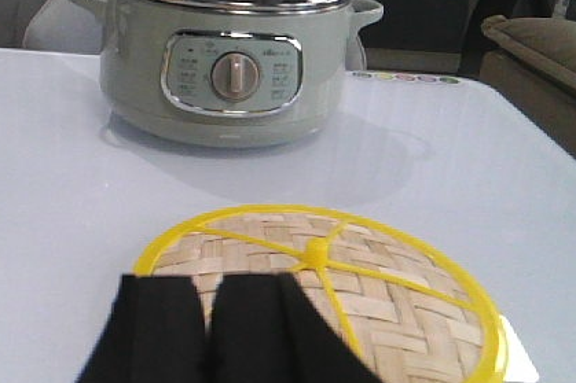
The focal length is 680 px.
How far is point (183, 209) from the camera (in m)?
0.527
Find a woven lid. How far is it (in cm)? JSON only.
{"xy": [417, 319], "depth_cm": 37.2}
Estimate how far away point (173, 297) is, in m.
0.107
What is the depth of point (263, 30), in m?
0.562
